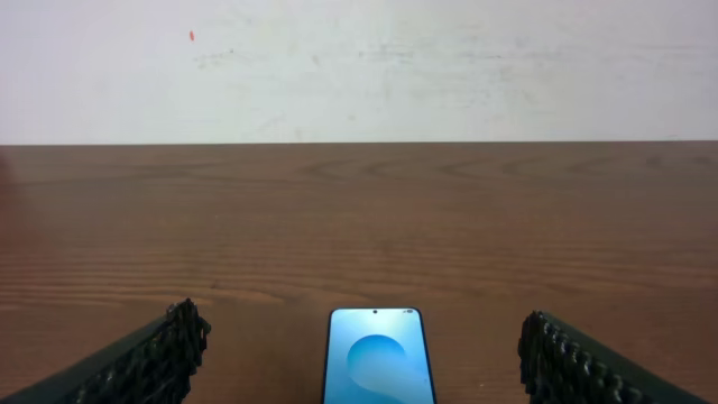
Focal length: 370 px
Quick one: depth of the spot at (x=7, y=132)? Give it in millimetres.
590

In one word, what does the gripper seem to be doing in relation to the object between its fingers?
Approaching

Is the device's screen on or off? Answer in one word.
On

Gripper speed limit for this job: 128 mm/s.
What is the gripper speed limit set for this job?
128 mm/s

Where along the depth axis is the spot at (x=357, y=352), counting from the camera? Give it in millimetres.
267

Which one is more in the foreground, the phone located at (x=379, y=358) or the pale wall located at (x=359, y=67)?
phone

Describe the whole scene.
A smartphone with a blue display lies on a brown wood-grain surface, near the bottom of the view. Two dark, ridged gripper fingers reach in from the lower left and lower right, one on each side of it. Behind the surface is a whitish wall with faint scuffs and a small reddish mark.

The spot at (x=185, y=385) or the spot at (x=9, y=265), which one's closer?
spot at (x=185, y=385)

